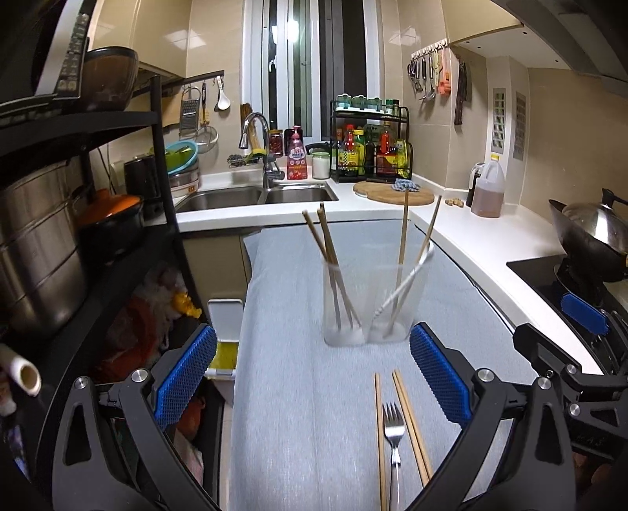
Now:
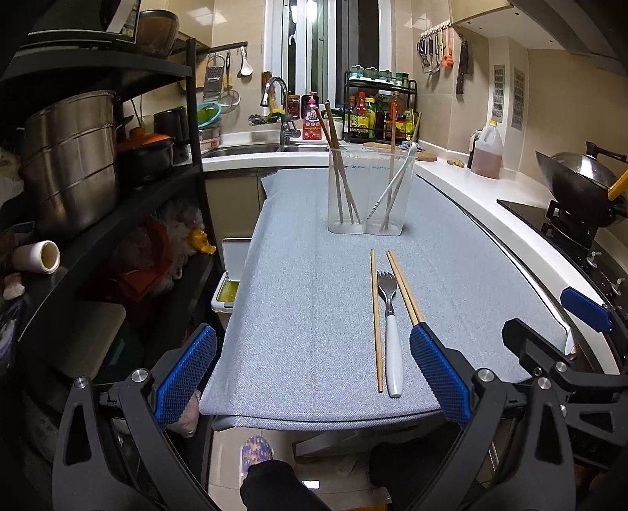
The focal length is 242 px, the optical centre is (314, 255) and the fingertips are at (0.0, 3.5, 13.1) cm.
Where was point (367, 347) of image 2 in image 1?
[373, 499]
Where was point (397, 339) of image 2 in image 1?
[402, 498]
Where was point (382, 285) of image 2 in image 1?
[388, 426]
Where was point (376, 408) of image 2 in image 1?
out of view
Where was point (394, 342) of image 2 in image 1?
[399, 497]
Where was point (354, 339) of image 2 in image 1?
[360, 494]
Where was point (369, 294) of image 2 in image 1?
[375, 438]
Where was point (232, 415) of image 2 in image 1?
out of view
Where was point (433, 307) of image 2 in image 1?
[440, 441]
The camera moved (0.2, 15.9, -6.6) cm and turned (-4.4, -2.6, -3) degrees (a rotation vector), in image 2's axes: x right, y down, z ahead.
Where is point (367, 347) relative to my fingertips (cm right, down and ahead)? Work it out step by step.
Same point in image 1: (373, 499)
Lens distortion: too large to triangulate
Depth by eye ~ 23.6 cm
Right of the camera ~ 5.6 cm
Down from the camera ~ 9.6 cm
Offset = (right, down, depth) - fingertips = (5.6, 9.6, 23.6) - (0.0, 3.5, 13.1) = (5.6, 6.1, 10.5) cm
Between the fingers? no
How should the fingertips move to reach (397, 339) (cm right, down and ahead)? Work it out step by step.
Same point in image 1: (402, 498)
Lens distortion: too large to triangulate
Depth by eye ~ 23.1 cm
Right of the camera ~ 8.6 cm
Down from the camera ~ 8.8 cm
Offset = (right, down, depth) - fingertips = (8.6, 8.8, 23.1) - (0.0, 3.5, 13.1) = (8.6, 5.3, 10.0) cm
Between the fingers? no
